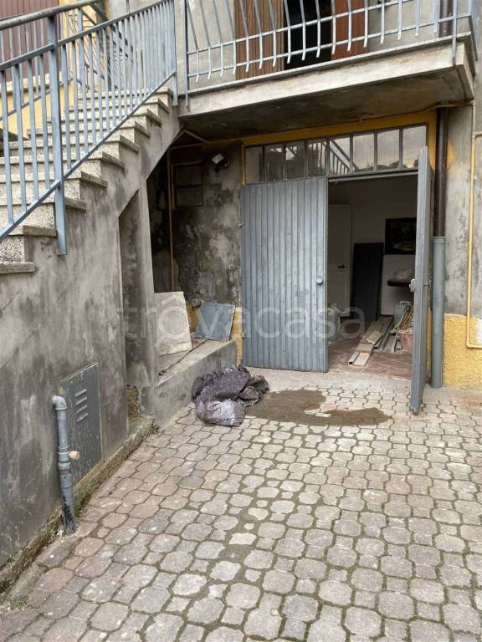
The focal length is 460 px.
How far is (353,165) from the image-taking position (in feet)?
19.5

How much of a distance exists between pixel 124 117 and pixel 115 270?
1.49 m

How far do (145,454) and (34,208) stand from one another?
232 cm

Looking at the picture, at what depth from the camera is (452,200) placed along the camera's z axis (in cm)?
543

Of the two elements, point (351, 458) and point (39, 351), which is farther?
point (351, 458)

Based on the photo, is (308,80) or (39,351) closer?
(39,351)

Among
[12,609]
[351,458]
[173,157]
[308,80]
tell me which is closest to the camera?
[12,609]

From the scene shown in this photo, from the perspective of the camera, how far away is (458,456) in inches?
153

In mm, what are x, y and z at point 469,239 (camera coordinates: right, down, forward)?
(2681, -956, 5398)

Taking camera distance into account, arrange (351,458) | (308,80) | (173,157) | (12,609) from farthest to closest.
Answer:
(173,157), (308,80), (351,458), (12,609)

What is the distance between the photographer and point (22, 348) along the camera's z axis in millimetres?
2619

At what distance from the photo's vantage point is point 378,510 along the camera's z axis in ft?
10.3

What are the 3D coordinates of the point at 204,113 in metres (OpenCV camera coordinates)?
(-0.41, -2.36, 5.22)

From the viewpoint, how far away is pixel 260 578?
2.52 m

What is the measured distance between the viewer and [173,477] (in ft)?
12.0

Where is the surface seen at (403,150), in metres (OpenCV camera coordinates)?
(2.01, -2.10, 5.69)

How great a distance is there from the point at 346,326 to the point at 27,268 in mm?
7719

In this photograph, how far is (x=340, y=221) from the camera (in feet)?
34.8

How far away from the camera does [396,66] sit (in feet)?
14.3

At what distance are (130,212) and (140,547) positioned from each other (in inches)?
112

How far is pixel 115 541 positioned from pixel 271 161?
205 inches

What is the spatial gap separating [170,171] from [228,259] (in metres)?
1.63
